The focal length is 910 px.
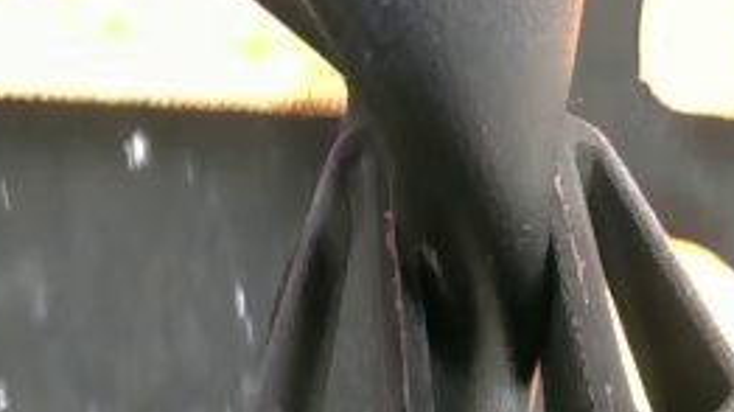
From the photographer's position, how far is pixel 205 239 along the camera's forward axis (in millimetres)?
279

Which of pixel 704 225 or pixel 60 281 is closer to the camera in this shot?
pixel 60 281

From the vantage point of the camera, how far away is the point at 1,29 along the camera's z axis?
0.752 ft

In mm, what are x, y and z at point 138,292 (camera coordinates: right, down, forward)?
(-68, 26, 273)

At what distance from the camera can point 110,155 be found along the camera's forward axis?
0.264m

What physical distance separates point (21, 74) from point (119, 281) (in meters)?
0.068

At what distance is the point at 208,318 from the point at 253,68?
7.9cm

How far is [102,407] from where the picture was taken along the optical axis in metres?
0.274

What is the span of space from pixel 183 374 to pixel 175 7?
0.367ft

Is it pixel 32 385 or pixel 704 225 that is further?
pixel 704 225

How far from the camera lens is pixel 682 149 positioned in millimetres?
348

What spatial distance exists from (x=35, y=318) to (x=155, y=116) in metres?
0.067

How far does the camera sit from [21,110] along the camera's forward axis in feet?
0.828

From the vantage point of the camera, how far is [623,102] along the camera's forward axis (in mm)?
331

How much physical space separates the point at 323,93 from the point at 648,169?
139 millimetres

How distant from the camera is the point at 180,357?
281mm

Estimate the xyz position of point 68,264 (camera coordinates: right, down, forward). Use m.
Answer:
(-0.086, 0.017, 0.264)

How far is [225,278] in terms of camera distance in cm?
28.3

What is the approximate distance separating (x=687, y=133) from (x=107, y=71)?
22.0 cm

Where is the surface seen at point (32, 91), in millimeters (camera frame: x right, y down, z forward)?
(-89, -31, 243)

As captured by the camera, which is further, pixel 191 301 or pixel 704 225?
pixel 704 225
